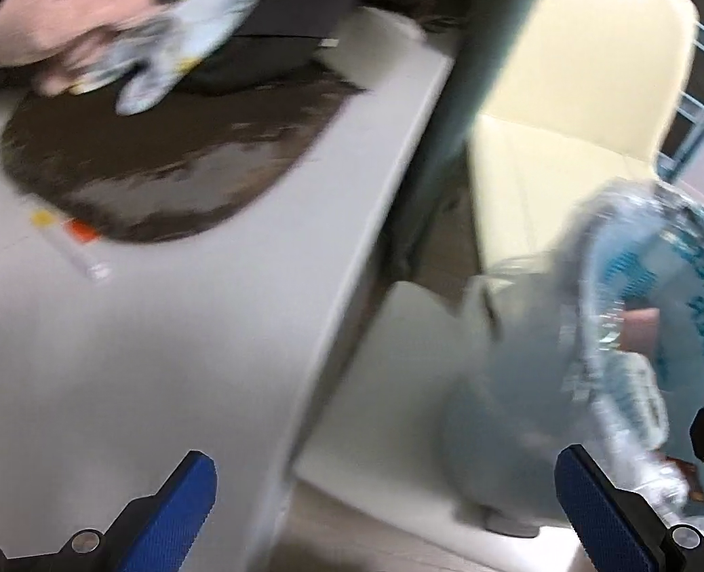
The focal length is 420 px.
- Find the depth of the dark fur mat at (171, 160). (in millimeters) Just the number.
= 304
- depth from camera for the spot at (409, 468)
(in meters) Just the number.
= 0.444
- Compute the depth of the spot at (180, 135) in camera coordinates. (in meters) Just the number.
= 0.316
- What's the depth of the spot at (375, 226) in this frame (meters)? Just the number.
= 0.335
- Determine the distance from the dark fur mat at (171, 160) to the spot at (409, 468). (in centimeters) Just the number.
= 40.1
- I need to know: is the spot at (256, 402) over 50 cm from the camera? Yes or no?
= no
